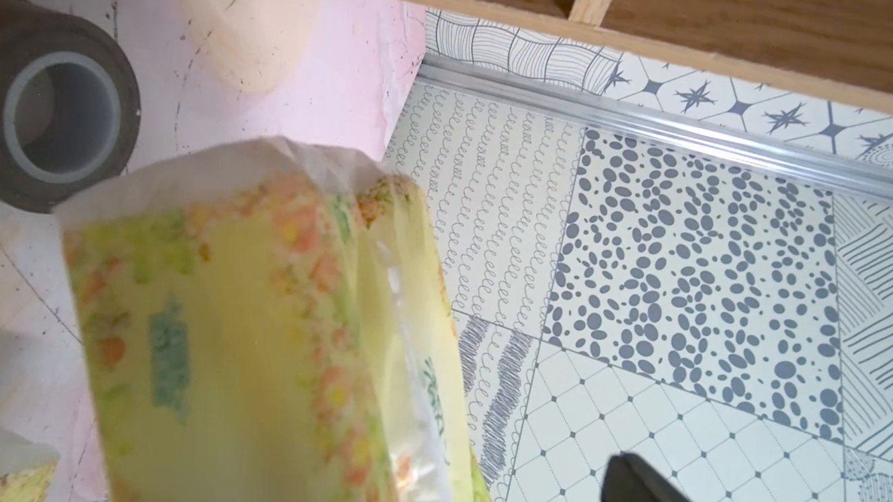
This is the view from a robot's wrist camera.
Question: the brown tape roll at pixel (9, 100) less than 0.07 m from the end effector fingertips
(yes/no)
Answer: no

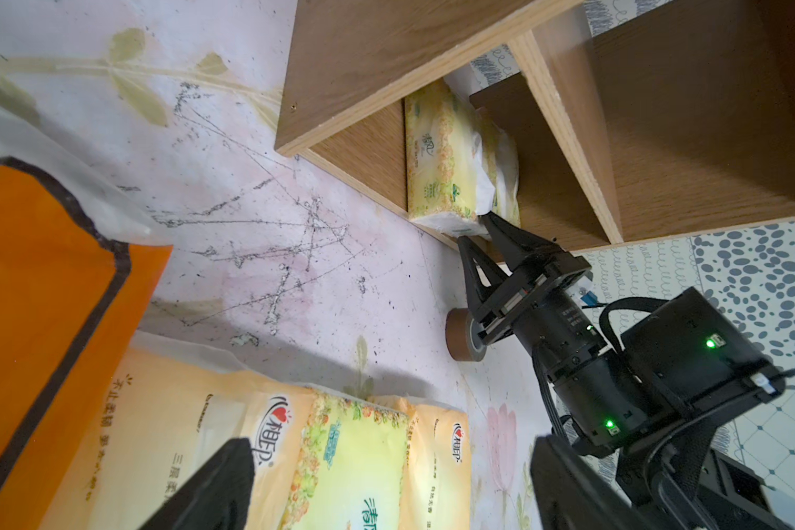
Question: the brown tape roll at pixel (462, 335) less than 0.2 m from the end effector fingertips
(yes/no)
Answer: no

